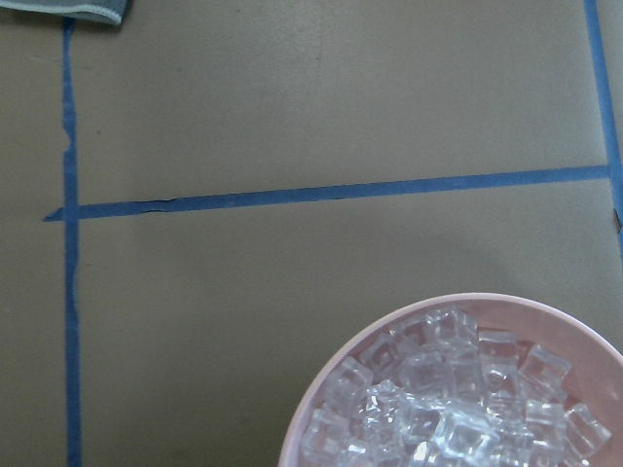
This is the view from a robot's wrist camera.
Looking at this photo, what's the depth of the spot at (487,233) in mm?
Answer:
333 millimeters
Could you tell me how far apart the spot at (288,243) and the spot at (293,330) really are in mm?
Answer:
62 millimeters
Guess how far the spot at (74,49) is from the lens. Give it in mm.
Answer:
335 millimeters
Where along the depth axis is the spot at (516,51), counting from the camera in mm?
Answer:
349 millimeters
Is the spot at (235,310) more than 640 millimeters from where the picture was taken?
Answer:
No
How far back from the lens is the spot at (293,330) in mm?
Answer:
321 millimeters
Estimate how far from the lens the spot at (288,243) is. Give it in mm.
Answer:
327 millimeters
